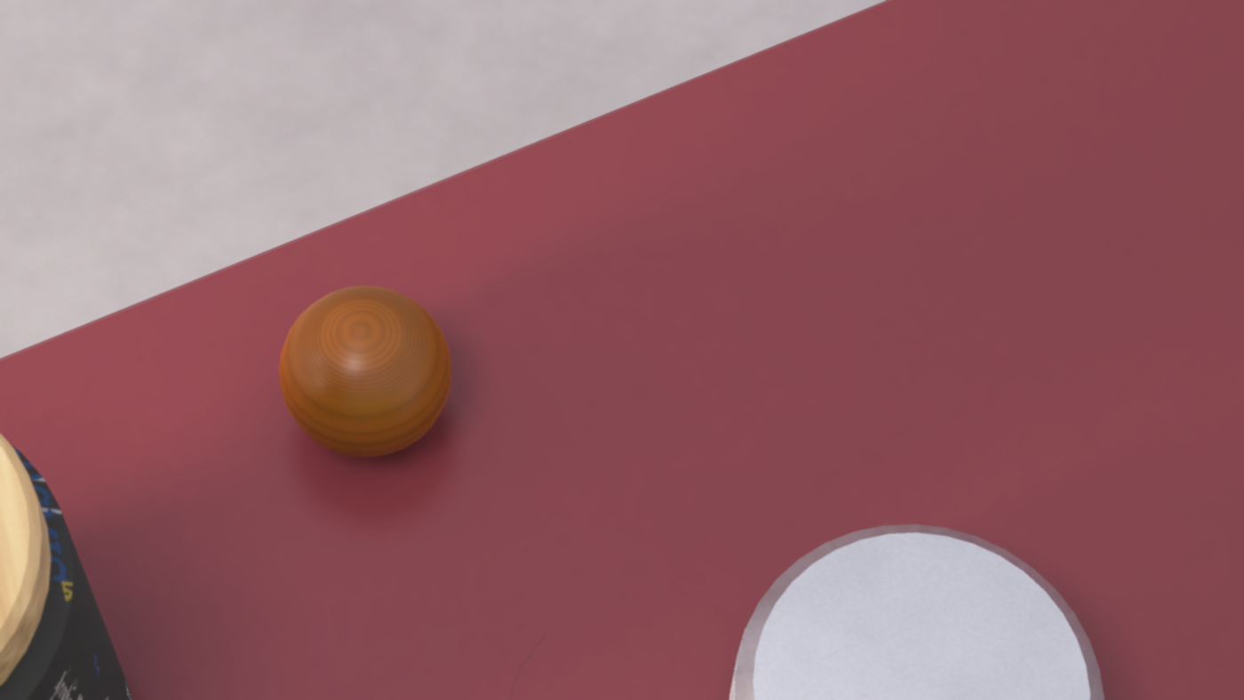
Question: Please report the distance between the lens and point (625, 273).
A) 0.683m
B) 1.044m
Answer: A

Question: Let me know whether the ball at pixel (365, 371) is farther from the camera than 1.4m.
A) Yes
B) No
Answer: B

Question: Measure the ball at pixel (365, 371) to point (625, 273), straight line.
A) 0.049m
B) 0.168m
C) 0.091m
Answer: C

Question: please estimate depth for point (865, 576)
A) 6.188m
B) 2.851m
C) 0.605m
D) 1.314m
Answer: C

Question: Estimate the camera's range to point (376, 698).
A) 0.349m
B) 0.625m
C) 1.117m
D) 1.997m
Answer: B

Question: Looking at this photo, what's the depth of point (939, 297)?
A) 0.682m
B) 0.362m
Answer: A

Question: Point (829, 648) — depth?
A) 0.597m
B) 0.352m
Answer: A

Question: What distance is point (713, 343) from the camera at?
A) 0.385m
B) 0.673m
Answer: B

